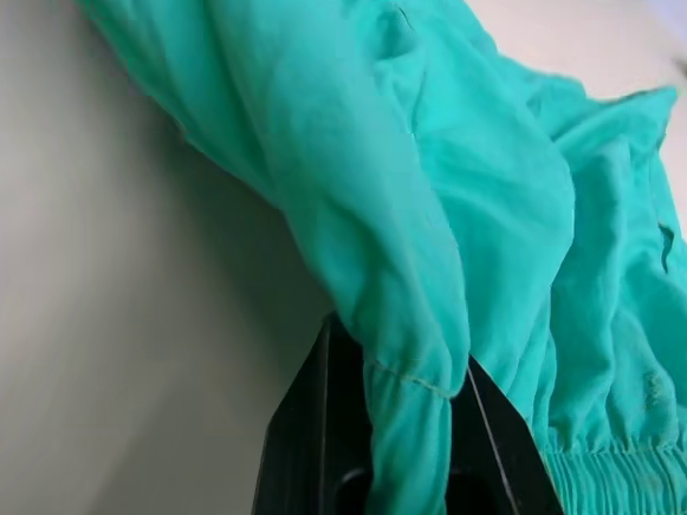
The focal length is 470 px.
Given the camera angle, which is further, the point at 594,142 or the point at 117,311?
the point at 594,142

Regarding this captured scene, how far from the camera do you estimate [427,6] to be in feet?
0.68

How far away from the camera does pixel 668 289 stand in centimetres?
18.9

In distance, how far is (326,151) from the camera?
0.225ft

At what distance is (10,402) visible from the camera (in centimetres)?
11.2

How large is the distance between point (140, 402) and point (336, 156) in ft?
0.30

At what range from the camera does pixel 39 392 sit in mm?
115

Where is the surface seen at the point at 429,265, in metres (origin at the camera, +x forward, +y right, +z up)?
(0.066, 0.012, -0.001)

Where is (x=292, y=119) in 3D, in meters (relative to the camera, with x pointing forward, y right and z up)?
(0.072, -0.008, 0.021)

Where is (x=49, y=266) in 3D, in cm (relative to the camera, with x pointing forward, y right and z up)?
(13.3, -8.4, -0.3)

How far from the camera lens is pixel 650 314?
0.18 meters

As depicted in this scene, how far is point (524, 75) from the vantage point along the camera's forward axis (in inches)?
9.97

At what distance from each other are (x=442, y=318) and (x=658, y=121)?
0.29 m

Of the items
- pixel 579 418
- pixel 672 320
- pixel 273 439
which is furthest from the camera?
pixel 672 320

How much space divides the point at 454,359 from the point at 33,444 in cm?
10.3

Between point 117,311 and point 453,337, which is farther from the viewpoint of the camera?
point 117,311

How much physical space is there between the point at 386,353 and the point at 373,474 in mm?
15

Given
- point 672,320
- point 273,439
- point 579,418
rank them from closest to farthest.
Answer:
point 273,439 → point 579,418 → point 672,320

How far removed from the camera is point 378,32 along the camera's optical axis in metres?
0.16

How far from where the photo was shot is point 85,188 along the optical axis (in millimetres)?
149

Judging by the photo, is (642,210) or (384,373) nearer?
(384,373)

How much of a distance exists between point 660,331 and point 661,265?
1.79 inches

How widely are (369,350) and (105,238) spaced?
11.2 cm
